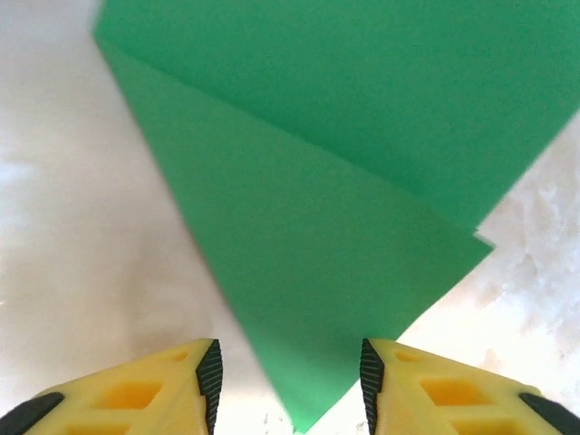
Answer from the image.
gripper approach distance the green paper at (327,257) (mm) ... 25
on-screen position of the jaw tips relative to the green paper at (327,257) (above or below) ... below
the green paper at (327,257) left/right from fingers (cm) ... right 1.1
